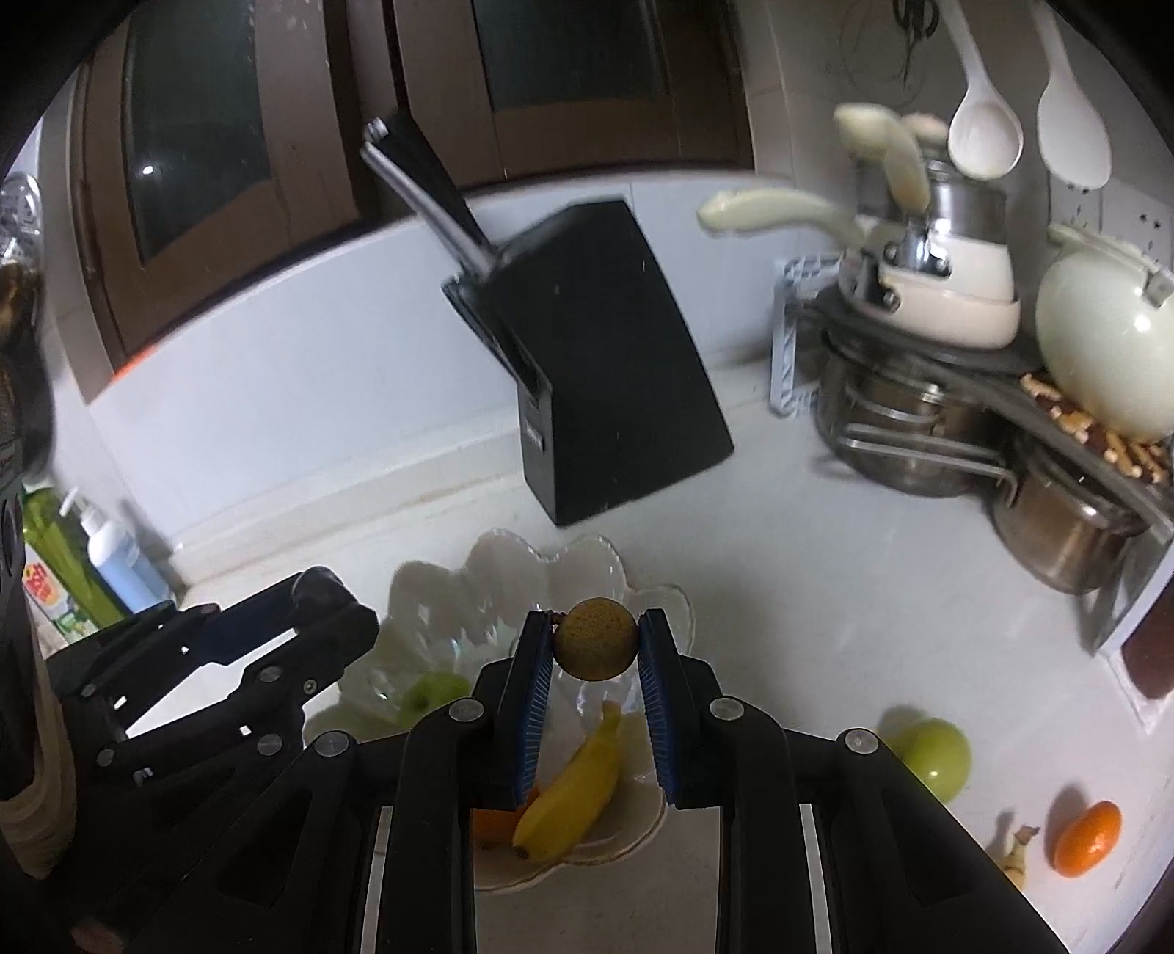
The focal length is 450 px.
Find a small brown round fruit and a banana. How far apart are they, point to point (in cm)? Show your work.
Small brown round fruit: at (594, 637), depth ≈ 10.6 cm
Banana: at (573, 789), depth ≈ 15.6 cm
Gap across the image ≈ 8.3 cm
Depth gap = 15.6 − 10.6 = 5.0 cm
Total distance = √(gap across the image² + depth gap²) = √(8.3² + 5.0²) = 9.7 cm
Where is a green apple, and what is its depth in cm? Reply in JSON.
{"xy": [928, 756], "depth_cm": 13.4}
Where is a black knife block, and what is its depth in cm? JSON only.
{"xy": [602, 360], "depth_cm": 28.4}
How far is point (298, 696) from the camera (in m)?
0.099
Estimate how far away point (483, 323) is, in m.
0.248
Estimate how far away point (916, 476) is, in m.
0.306
